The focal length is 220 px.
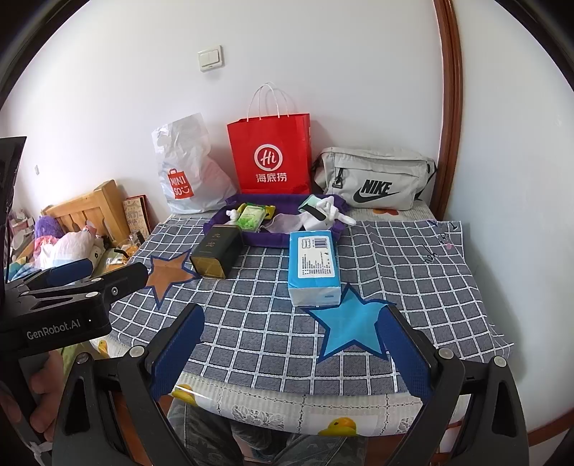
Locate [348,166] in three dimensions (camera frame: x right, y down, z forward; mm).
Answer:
(165, -227, 601)

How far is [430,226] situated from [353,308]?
37.5 cm

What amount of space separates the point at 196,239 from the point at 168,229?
14.3 cm

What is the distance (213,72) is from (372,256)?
29.95 inches

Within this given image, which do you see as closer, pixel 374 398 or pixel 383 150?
pixel 374 398

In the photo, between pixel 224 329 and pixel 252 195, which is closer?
pixel 224 329

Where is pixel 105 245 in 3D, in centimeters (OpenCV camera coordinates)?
(-113.4, 0.5, 99.4)

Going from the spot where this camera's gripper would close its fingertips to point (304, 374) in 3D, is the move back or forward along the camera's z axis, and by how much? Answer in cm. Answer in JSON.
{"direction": "forward", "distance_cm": 16.2}

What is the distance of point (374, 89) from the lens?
546 mm

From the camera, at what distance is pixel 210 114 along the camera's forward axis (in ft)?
2.13

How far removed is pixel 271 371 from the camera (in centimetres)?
29.9

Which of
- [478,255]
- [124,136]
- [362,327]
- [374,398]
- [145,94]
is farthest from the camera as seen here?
[124,136]

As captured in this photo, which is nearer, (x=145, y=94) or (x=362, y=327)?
(x=362, y=327)

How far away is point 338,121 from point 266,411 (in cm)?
77.1

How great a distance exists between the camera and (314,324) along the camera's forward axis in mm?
359

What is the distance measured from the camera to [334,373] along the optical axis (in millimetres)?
286

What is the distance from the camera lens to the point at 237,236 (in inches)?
19.75

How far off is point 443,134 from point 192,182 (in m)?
0.86

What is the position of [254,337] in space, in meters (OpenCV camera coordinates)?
(-0.064, 0.159, 0.350)

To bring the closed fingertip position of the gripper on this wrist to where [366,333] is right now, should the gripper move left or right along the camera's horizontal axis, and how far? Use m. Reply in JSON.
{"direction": "right", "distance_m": 0.124}

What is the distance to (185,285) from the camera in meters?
0.46

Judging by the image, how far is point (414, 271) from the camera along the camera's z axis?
427mm

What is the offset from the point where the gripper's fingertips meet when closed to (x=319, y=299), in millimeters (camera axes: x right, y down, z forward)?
(49, 60, 250)

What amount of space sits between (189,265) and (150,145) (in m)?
0.62

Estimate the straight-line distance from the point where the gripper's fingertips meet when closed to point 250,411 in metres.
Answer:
0.25

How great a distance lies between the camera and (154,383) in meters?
0.06

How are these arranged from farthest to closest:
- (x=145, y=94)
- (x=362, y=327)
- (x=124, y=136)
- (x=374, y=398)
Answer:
(x=124, y=136) > (x=145, y=94) > (x=362, y=327) > (x=374, y=398)
